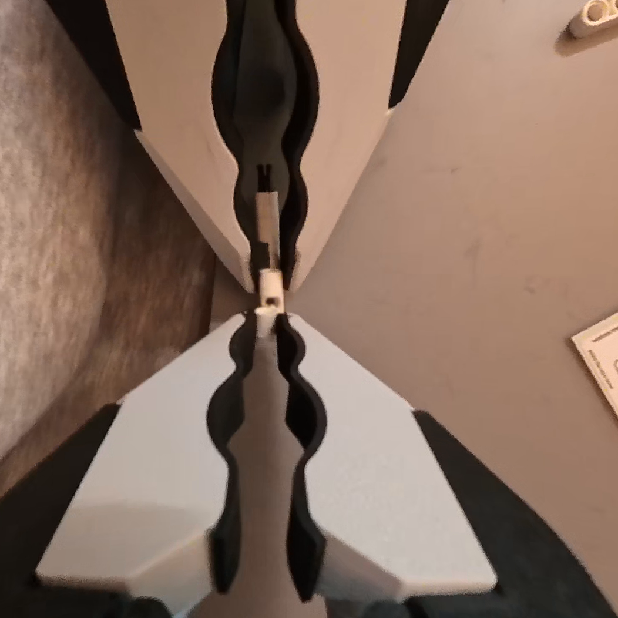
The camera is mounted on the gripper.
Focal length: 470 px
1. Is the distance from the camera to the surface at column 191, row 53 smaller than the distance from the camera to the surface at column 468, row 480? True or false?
false
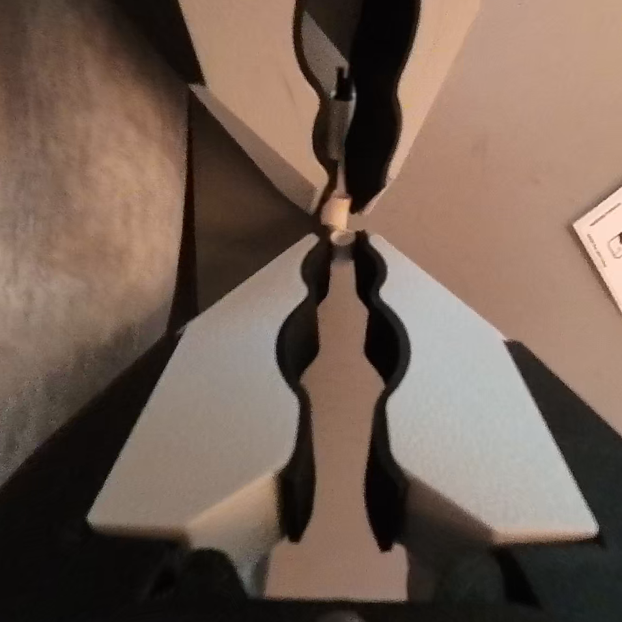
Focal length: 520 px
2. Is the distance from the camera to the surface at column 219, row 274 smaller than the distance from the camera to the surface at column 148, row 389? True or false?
false
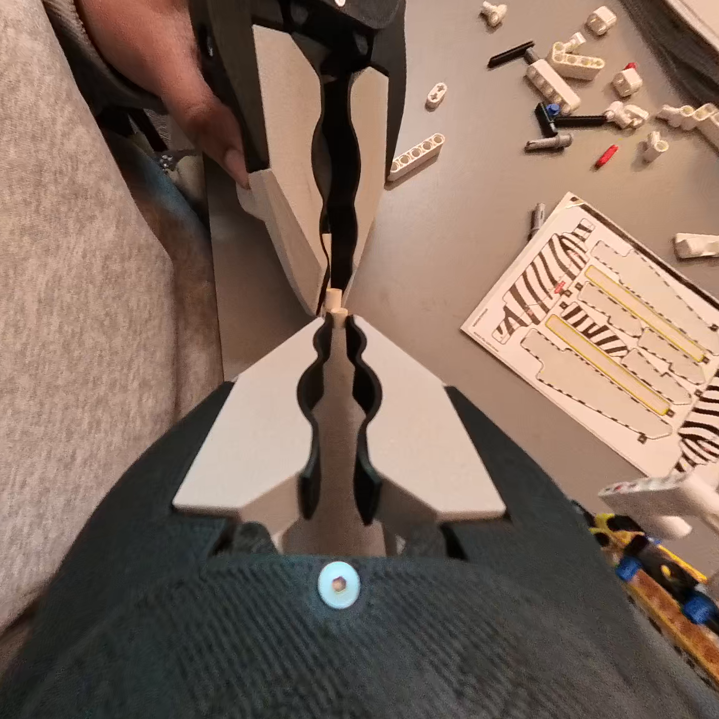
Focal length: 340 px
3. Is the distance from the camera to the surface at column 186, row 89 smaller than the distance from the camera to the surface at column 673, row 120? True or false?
true
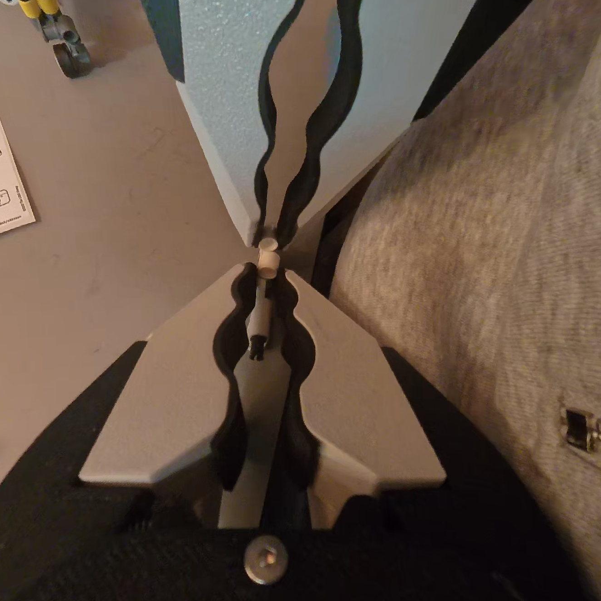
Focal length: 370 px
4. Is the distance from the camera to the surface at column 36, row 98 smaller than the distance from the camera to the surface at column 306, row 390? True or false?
false
